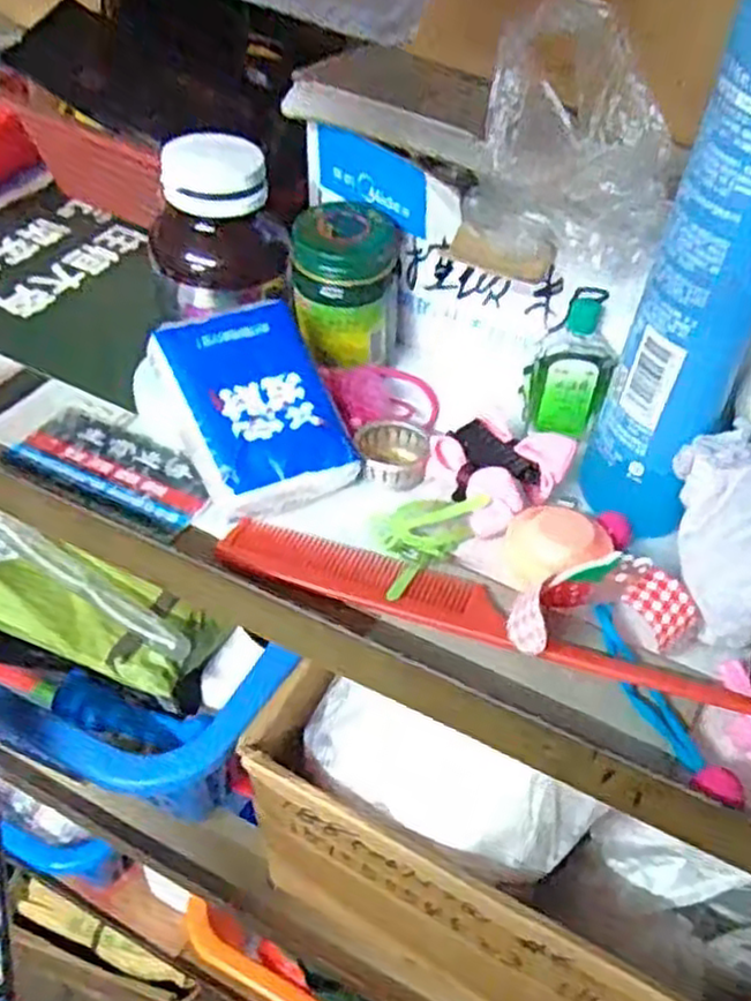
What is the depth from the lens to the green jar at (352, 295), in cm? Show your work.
Edges: (344, 202), (344, 368)
Physical size parallel to the image plane ≈ 7.1 cm
Size in pixels = 368 - 202 = 166 px
Focal length ≈ 830 px
Distance from the camera = focal length × physical size / size in pixels = 830 × 7.1 / 166 = 35.5 cm
